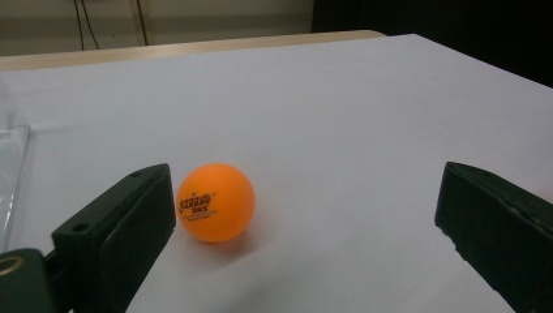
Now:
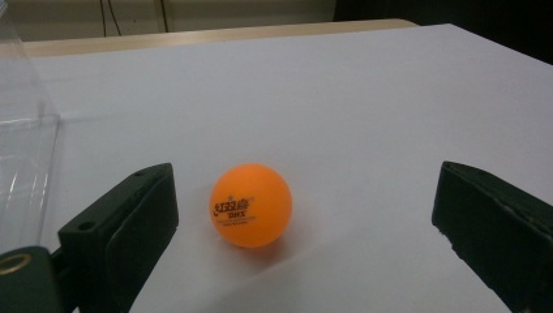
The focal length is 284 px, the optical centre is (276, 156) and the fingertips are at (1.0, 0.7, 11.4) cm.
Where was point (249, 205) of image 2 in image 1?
[211, 200]
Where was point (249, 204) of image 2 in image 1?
[211, 199]
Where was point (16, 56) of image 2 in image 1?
out of view
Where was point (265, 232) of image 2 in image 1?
[227, 227]
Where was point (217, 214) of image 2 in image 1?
[182, 210]
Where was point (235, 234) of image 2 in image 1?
[199, 228]
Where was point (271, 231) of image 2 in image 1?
[234, 226]
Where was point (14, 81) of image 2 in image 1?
out of view
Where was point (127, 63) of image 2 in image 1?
[101, 75]
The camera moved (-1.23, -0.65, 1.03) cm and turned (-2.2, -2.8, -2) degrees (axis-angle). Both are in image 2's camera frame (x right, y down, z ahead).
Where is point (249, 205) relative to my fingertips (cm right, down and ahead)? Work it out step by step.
Same point in image 1: (211, 200)
Lens distortion: small
Without the rotation = (211, 200) rotated by (2.2, 2.8, 2) degrees = (224, 186)
Disparity in x = 224 - 249 = -25 px
Pixels from centre = 224 - 276 = -52 px
Depth = (focal length * move right - pixels from centre * move ahead) / disparity = (284 * (-1.23) - (-52) * 1.03) / (-25) = (-349.32 - (-53.56)) / (-25) = -295.76 / (-25) = 11.8 cm
Right of the camera = (x - centre x) * depth / focal length = (249 - 276) * 11.8 / 284 = -1.1 cm
Down from the camera = (y - centre y) * depth / focal length = (205 - 156) * 11.8 / 284 = 2.0 cm
From the fingertips = (right, down, depth) - fingertips = (-1.1, 2.0, 11.8) - (1.0, 0.7, 11.4) = (-2.1, 1.3, 0.4) cm
Between the fingers? maybe
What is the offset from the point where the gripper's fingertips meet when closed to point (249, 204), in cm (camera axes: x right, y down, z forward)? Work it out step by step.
Same point in image 1: (211, 199)
Lens distortion: small
Without the rotation = (211, 199) rotated by (2.2, 2.8, 2) degrees = (224, 186)
Disparity in x = 224 - 249 = -25 px
Pixels from centre = 224 - 276 = -52 px
Depth = (focal length * move right - pixels from centre * move ahead) / disparity = (284 * (-1.23) - (-52) * 1.03) / (-25) = (-349.32 - (-53.56)) / (-25) = -295.76 / (-25) = 11.8 cm
Right of the camera = (x - centre x) * depth / focal length = (249 - 276) * 11.8 / 284 = -1.1 cm
Down from the camera = (y - centre y) * depth / focal length = (204 - 156) * 11.8 / 284 = 2.0 cm
From the fingertips = (right, down, depth) - fingertips = (-1.1, 2.0, 11.8) - (1.0, 0.7, 11.4) = (-2.1, 1.3, 0.4) cm
Between the fingers? maybe
